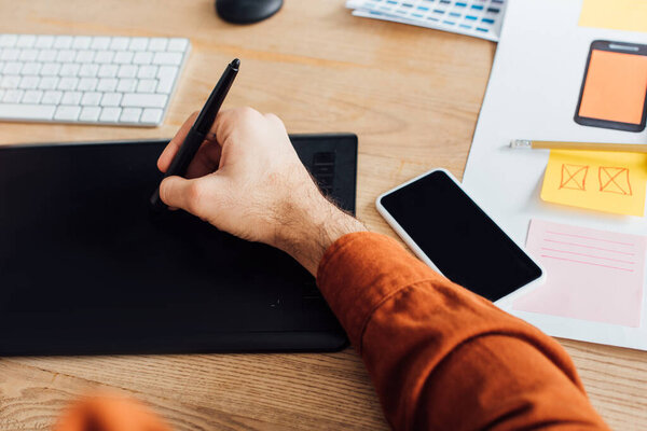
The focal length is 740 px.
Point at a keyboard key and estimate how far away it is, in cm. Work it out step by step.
Pixel: (143, 100)
Edges: (122, 100), (165, 100)
Apparent size = 165 - 122 = 43 px
True size ≈ 4.1 cm
Distance = focal length × true size / apparent size = 740 × 4.1 / 43 = 70.6 cm
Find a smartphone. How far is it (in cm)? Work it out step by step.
Pixel: (459, 238)
Edges: (395, 189), (528, 290)
Apparent size = √((528 - 395)² + (290 - 189)²) = 167 px
True size ≈ 13.2 cm
Distance = focal length × true size / apparent size = 740 × 13.2 / 167 = 58.5 cm
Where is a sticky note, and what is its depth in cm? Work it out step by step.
Pixel: (587, 274)
Edges: (526, 250), (642, 289)
Apparent size = √((642 - 526)² + (289 - 250)²) = 122 px
True size ≈ 9.3 cm
Distance = focal length × true size / apparent size = 740 × 9.3 / 122 = 56.4 cm
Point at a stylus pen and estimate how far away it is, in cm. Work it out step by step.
Pixel: (198, 129)
Edges: (154, 209), (238, 59)
Apparent size = √((238 - 154)² + (209 - 59)²) = 172 px
True size ≈ 13.9 cm
Distance = focal length × true size / apparent size = 740 × 13.9 / 172 = 59.8 cm
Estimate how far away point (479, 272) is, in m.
0.56
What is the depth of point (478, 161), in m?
0.64
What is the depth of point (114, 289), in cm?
58.6
